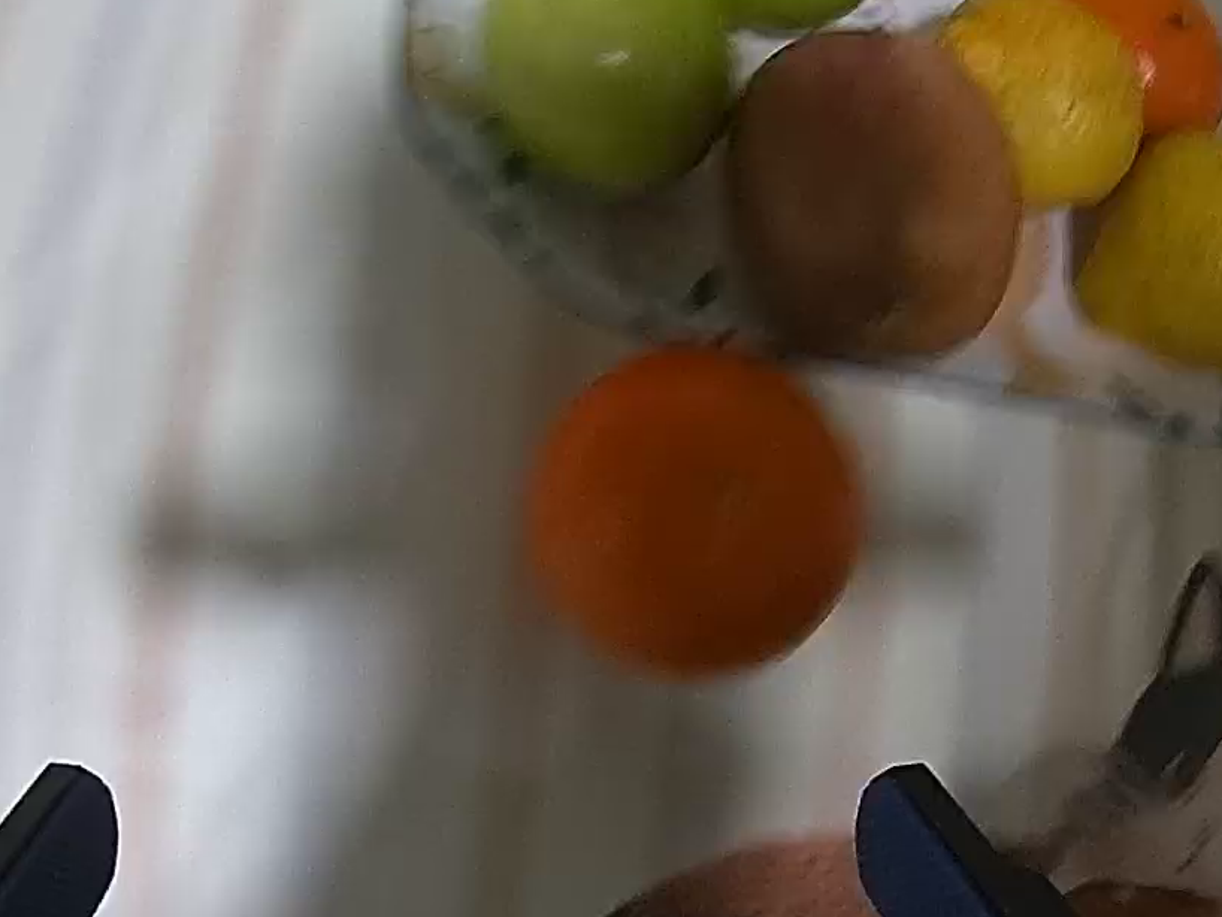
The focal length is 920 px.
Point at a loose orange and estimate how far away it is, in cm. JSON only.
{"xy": [690, 507], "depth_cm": 15.2}
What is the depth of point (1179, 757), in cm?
19.7
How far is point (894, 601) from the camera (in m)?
0.200
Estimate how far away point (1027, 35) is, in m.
0.154
